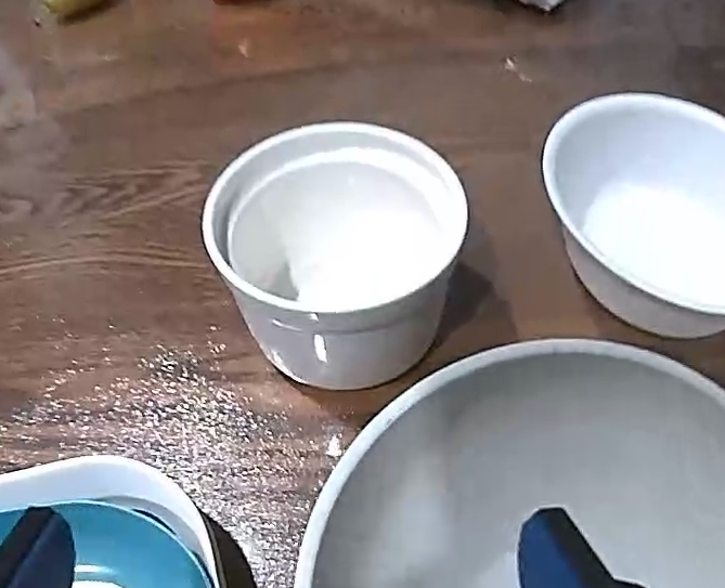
Along the camera's depth axis, how much farther is the point at column 642, row 87 than the point at column 605, row 480 in inches? Answer in a sentence.

It's 6.3 in deeper.

how about the point at column 438, row 541, is it farther than 3.8 in from the camera

yep

The point at column 488, row 360 vs the point at column 231, row 540, which is nearer the lens? Tell me briefly.

The point at column 488, row 360, I think.

